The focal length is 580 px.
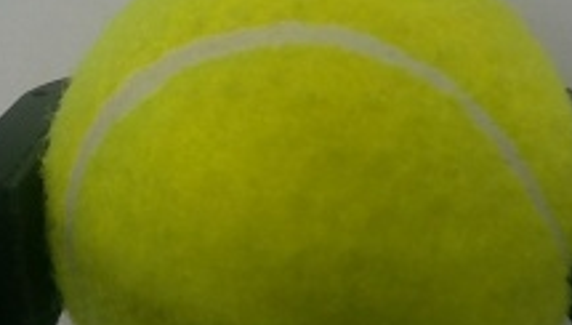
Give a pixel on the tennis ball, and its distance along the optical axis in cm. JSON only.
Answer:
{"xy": [315, 190], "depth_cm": 6.0}

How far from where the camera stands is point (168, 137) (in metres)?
0.062

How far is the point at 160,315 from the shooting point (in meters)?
0.064

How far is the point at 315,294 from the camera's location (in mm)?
62

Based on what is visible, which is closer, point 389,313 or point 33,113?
point 389,313

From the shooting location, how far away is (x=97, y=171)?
65mm

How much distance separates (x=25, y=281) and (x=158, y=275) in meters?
0.022

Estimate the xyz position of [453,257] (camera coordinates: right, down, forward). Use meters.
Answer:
(0.018, 0.010, 0.063)

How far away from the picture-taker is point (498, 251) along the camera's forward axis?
0.214ft

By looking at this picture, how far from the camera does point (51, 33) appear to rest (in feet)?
0.482

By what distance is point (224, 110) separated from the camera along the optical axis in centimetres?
6.1

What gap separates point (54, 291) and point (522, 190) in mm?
62

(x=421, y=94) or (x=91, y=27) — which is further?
(x=91, y=27)

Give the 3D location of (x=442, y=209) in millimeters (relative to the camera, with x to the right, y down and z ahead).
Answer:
(16, 5, 62)

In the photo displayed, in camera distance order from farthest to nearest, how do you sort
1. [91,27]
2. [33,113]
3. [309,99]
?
[91,27] → [33,113] → [309,99]

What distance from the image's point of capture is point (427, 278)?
0.063m
